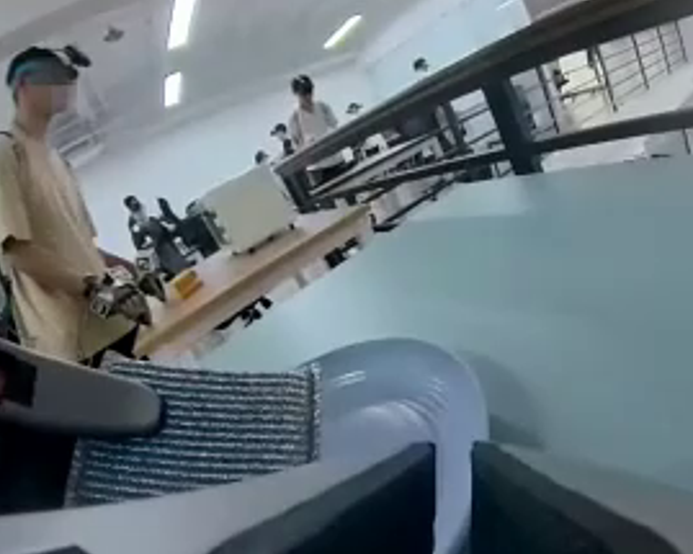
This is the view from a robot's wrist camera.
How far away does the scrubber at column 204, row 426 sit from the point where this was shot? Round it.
8in
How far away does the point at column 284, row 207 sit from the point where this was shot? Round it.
59in
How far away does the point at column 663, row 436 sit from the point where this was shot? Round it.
6in
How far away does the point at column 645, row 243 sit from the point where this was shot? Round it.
11in
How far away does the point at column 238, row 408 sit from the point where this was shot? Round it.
8in
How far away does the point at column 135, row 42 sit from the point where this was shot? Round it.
151in
